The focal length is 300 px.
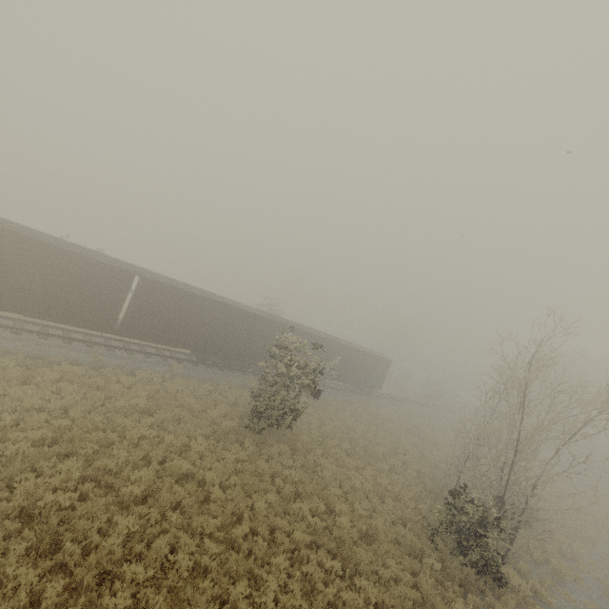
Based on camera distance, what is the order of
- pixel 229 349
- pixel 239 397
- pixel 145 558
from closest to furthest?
pixel 145 558 < pixel 239 397 < pixel 229 349

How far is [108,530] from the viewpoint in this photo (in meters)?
7.54

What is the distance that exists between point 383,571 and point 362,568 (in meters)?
1.29

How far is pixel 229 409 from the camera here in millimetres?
16766

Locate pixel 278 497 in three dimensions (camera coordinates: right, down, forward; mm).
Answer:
(-962, 7085, 11195)

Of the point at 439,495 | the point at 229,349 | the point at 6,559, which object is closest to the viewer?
the point at 6,559

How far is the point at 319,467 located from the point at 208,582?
26.2 ft

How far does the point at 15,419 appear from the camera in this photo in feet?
32.9

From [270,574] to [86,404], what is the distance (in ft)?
30.9

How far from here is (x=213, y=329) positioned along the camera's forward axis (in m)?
20.5

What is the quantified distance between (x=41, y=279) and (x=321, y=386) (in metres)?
19.6

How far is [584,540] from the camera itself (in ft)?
60.4

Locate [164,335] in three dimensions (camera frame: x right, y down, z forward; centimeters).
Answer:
(-857, 189, 1859)

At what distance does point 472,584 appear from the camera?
33.8 feet

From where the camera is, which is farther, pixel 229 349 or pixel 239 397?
pixel 229 349

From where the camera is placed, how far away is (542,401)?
13.7 meters

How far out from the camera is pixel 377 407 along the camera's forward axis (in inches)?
1254

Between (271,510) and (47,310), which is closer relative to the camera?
(271,510)

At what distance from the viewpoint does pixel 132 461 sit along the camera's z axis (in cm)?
1016

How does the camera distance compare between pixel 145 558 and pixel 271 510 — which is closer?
pixel 145 558

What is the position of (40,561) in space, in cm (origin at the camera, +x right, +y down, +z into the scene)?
(-534, 521, 616)

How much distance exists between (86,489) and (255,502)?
491 cm
